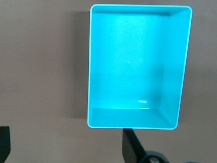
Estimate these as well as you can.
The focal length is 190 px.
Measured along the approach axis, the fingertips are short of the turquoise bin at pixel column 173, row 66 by 36.1 cm.
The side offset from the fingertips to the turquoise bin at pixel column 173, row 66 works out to 26.9 cm right.
